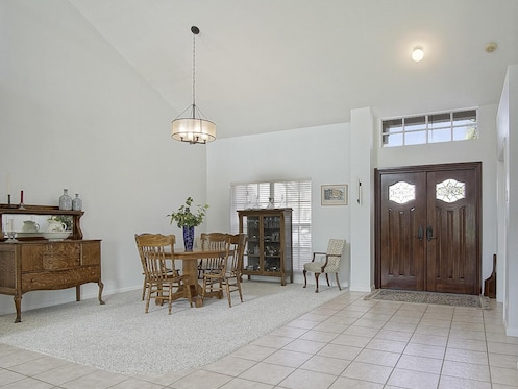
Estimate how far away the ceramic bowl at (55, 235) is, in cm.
495.7
